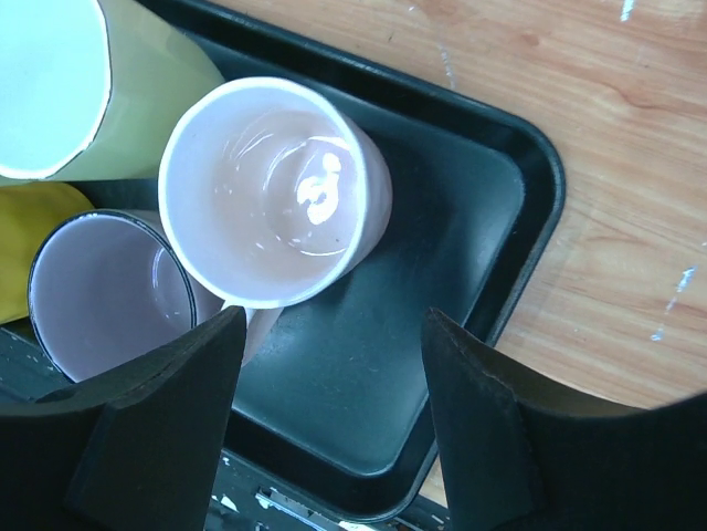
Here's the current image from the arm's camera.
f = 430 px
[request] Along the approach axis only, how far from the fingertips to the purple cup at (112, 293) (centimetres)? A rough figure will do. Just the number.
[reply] 6
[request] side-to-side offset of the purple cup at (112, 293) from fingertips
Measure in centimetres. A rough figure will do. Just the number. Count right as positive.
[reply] -13
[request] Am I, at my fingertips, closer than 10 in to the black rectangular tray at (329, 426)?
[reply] yes
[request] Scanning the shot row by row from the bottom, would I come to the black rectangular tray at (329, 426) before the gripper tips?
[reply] yes
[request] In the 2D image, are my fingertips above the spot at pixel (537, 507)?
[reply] yes
